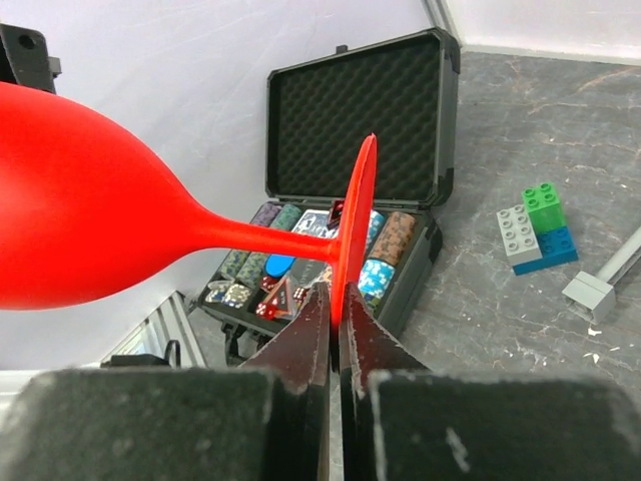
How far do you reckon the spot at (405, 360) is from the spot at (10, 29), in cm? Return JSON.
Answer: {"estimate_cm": 27.0}
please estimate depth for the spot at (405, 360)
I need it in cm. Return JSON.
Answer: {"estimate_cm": 8.2}
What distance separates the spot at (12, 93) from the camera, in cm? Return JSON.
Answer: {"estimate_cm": 13.8}
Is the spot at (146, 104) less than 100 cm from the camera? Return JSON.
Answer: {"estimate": true}
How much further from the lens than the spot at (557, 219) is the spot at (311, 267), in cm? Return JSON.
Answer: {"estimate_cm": 12.3}
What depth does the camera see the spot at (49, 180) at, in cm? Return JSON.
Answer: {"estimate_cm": 12.9}
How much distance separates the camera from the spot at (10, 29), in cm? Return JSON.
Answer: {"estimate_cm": 23.4}
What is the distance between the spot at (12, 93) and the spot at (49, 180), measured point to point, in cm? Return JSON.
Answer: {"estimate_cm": 3.4}
